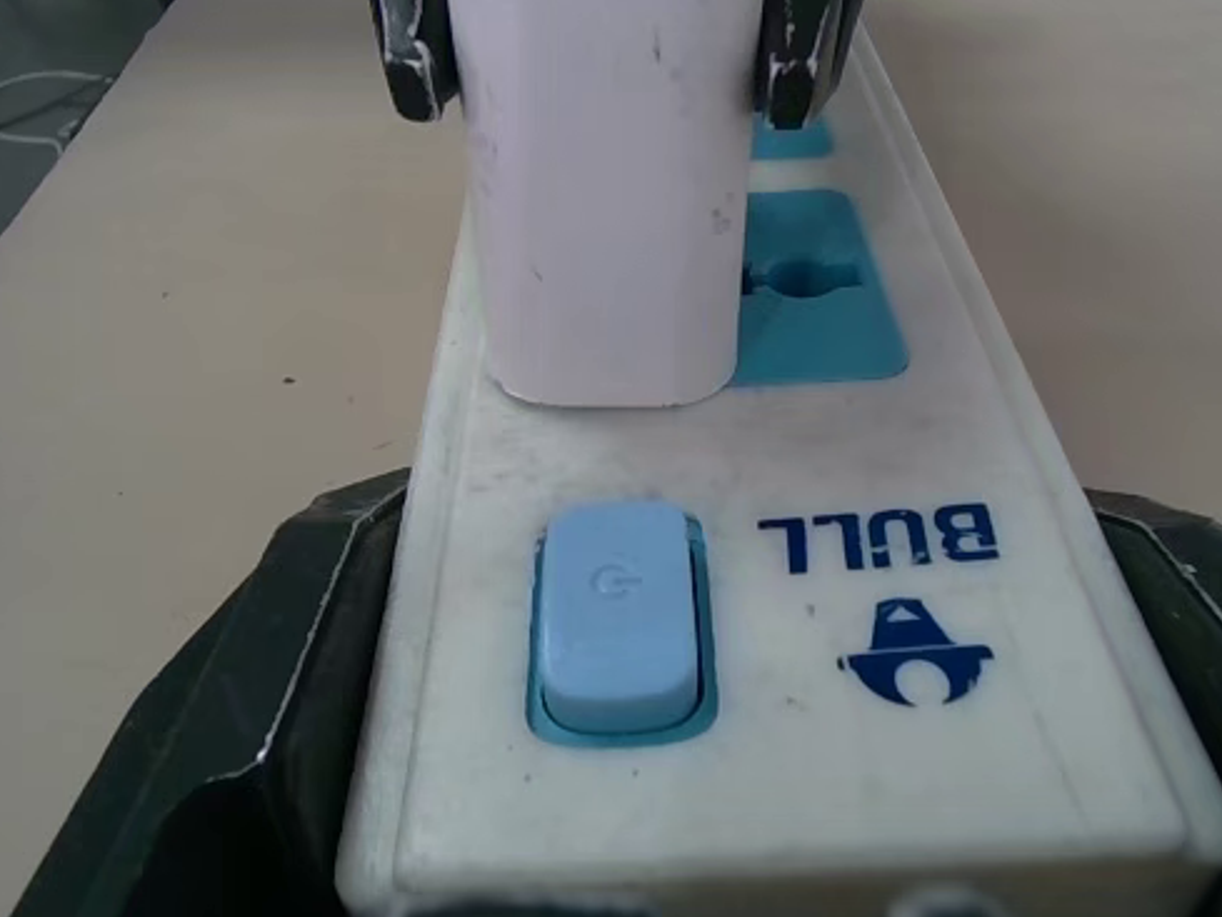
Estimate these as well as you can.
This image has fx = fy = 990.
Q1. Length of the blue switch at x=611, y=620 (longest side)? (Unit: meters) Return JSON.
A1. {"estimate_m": 0.017}

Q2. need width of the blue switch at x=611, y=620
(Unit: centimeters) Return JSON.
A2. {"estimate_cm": 1.2}

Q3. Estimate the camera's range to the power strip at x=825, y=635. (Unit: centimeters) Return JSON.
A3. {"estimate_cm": 7.1}

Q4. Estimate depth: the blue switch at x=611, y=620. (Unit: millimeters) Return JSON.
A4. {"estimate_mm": 69}

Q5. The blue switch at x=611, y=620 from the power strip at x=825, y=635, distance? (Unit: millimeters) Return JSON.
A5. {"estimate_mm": 16}

